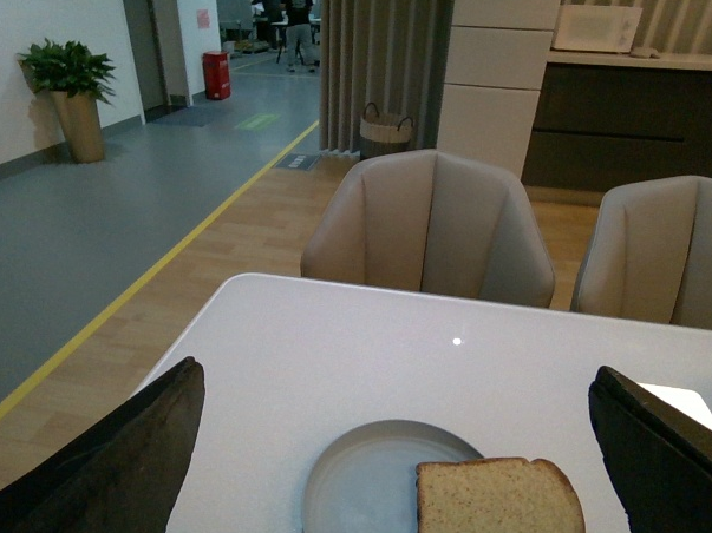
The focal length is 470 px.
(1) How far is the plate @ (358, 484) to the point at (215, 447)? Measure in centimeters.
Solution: Approximately 17.0 cm.
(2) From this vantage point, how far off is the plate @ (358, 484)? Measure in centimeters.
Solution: Depth: 46.3 cm.
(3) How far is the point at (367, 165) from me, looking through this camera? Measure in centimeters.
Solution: The point at (367, 165) sits about 94.6 cm away.
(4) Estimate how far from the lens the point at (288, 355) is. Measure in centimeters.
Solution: Somewhere near 66.7 cm.
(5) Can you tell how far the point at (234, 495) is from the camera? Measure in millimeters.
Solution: 464 mm, roughly.
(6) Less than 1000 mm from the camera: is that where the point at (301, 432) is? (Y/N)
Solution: Y
